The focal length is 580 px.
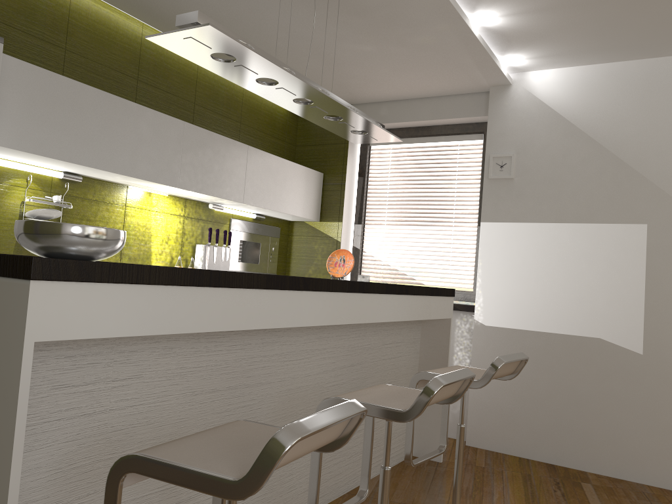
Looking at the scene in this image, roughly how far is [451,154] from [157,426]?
11.6 feet

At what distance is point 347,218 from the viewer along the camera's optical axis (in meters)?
5.13

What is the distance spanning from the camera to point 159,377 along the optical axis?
194 centimetres

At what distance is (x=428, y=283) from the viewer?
4823mm

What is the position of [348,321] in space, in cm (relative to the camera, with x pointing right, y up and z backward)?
(6, -31, -263)

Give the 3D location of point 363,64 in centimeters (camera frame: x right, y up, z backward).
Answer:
(20, 133, -413)

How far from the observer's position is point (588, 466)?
3.84 m

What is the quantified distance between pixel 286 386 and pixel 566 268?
7.70 ft

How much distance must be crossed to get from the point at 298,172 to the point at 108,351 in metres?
3.25

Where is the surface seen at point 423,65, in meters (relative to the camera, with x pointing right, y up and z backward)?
(0.61, 1.30, -4.06)

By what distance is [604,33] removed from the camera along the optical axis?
3.54 meters

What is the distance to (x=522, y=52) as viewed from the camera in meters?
3.92

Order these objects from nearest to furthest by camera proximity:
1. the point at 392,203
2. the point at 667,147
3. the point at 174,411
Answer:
the point at 174,411, the point at 667,147, the point at 392,203

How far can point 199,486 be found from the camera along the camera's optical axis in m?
1.14

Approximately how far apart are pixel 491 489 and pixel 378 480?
0.65m

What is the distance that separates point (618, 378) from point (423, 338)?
1.28 meters

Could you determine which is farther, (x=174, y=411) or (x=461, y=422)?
(x=461, y=422)

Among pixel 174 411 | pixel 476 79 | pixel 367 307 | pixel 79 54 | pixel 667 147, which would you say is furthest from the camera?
pixel 476 79

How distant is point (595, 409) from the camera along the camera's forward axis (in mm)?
3845

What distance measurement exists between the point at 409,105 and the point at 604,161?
63.4 inches

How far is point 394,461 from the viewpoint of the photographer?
11.9ft

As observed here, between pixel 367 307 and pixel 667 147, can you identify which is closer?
pixel 367 307

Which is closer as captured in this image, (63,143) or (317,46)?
(63,143)
